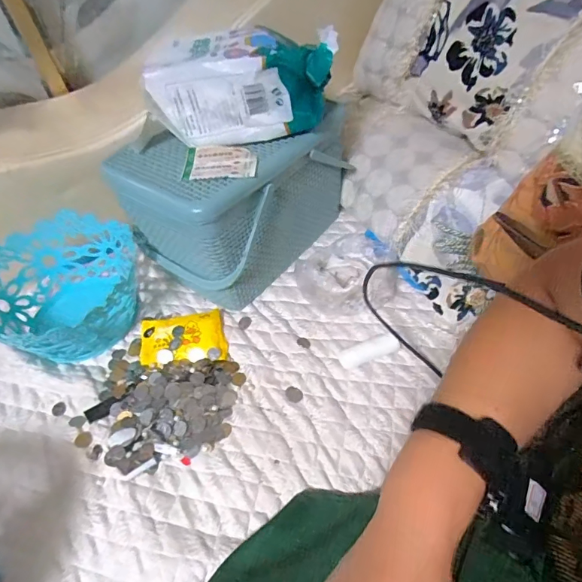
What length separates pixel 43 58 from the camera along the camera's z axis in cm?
83.4

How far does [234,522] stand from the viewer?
1.527ft

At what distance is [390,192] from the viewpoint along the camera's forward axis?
2.200 feet

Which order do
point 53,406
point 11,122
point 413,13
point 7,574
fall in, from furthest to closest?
point 11,122 → point 413,13 → point 53,406 → point 7,574

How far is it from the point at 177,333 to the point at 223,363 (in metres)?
0.081

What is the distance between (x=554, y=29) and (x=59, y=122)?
75.8 centimetres

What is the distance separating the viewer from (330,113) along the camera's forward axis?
628 mm

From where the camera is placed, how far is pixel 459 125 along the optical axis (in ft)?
2.124

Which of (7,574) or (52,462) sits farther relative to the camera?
(52,462)

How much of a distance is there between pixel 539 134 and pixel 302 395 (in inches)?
17.58

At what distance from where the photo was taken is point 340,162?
65.7cm

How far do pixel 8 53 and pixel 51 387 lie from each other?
2.009 ft

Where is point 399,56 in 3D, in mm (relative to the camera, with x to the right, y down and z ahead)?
(173, -369, 706)

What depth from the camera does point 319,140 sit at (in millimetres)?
601

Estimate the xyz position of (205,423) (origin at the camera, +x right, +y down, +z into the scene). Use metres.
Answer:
(-0.106, 0.167, 0.537)

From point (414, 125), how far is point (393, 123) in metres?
0.036

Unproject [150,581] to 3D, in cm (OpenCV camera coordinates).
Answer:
(-14.4, 29.7, 42.9)

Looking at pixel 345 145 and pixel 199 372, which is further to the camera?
pixel 345 145

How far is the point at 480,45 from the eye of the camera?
0.591m

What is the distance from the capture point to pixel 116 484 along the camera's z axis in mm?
496

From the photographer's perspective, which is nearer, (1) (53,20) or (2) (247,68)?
(2) (247,68)

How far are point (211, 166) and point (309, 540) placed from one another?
0.437 meters

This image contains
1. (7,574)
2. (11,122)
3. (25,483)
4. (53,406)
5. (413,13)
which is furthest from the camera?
(11,122)
